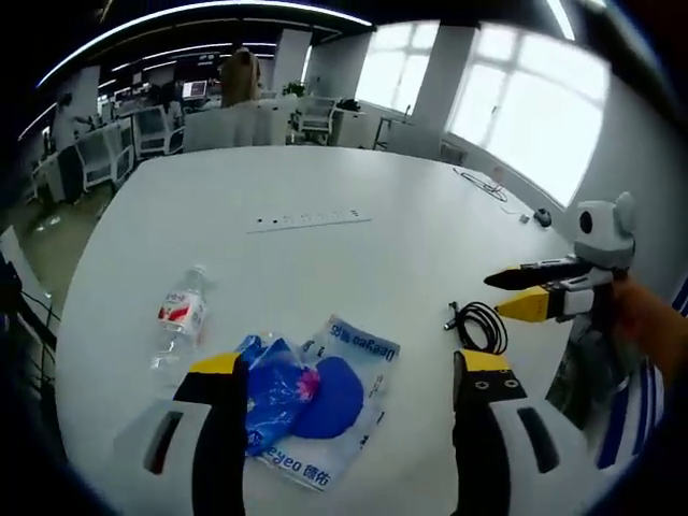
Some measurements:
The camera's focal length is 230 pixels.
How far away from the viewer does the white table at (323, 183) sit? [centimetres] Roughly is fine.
approx. 65 cm

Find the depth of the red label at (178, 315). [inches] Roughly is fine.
approx. 8 in

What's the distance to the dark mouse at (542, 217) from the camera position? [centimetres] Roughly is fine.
approx. 109 cm

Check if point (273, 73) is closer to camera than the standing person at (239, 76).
nope

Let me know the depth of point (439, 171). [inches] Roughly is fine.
approx. 45 in

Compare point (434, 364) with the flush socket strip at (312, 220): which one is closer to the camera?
point (434, 364)

